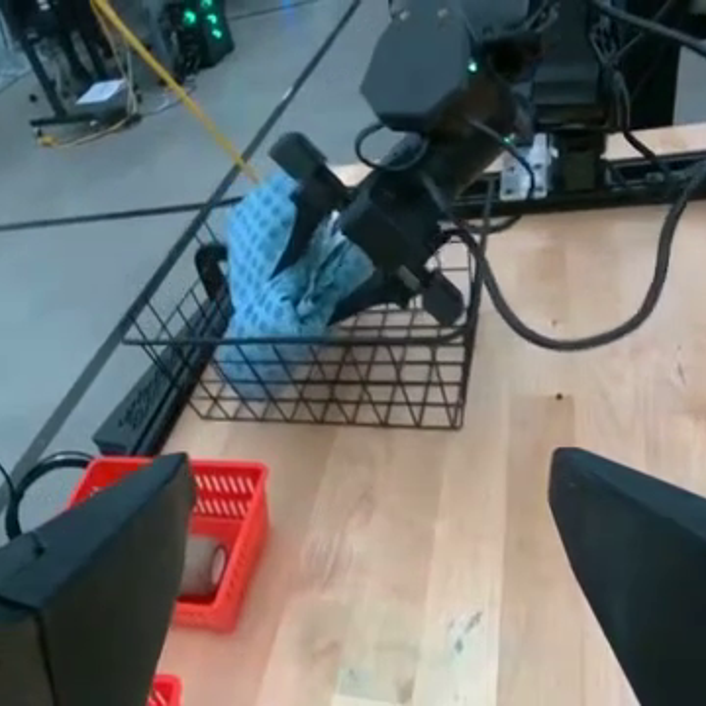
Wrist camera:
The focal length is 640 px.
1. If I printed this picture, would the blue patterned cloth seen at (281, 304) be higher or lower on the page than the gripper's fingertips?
Higher
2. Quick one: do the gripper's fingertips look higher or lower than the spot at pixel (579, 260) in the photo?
Lower
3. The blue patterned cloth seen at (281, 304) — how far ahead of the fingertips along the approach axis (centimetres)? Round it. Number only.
39
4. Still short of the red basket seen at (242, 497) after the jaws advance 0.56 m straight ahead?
No
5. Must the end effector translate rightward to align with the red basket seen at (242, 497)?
No
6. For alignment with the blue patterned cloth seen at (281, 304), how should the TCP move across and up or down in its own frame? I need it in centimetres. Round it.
left 4; down 7
